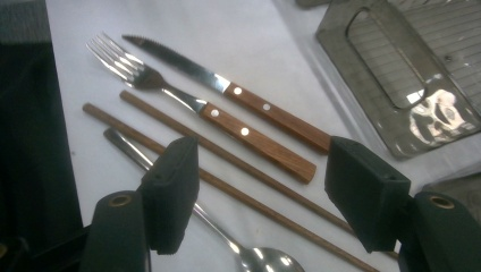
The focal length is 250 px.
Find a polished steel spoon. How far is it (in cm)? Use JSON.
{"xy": [261, 258], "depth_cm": 16.7}
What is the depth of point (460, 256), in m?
0.05
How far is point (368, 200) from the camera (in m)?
0.07
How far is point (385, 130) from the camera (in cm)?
20.4
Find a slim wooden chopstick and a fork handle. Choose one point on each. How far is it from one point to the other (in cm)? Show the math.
Slim wooden chopstick: pixel (133, 133), depth: about 18.6 cm
Fork handle: pixel (300, 167), depth: about 18.3 cm
Gap across the image: about 12.8 cm
Depth gap = 18.6 - 18.3 = 0.3 cm
Total distance = sqrt(gap across the image^2 + depth gap^2) = sqrt(12.8^2 + 0.3^2) = 12.8 cm
